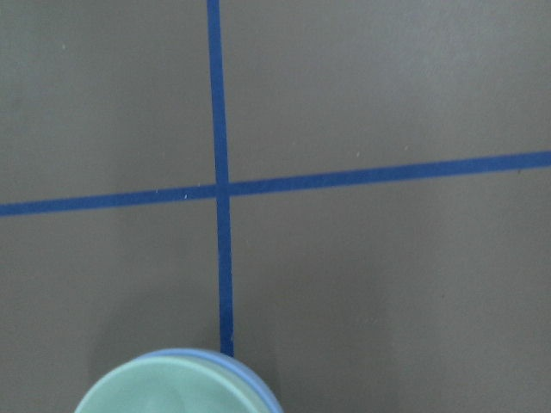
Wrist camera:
Query: I'd like the distance from the camera to point 426,200. Use cm. Round it.
Result: 26 centimetres.
Query: Tell me the distance from the viewpoint to point 196,328. Use cm. Round it.
Result: 28 centimetres.
Query: How far from the camera would you say point 7,54 is? Use cm. Round it.
Result: 33 centimetres.
Query: Depth reading at point 267,301? Use cm. Round it.
Result: 27 centimetres.
Query: What is the Euclidean distance between point 335,169 and point 505,323? Use cm. Round it.
Result: 14 centimetres.
Query: I'd like the distance from the camera to point 303,189. Use cm. Round it.
Result: 28 centimetres.
